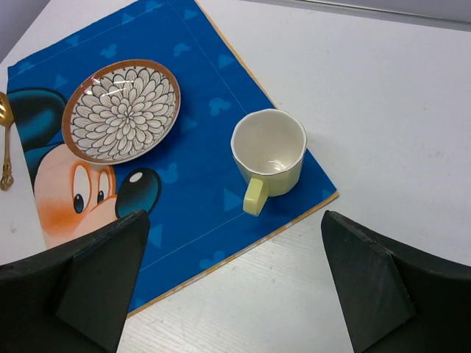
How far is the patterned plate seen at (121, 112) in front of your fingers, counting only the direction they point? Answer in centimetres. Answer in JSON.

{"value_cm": 32.6}

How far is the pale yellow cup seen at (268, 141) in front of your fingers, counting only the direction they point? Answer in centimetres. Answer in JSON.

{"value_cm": 19.0}

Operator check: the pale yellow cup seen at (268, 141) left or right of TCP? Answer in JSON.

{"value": "right"}

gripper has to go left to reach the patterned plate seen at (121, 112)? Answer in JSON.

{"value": true}

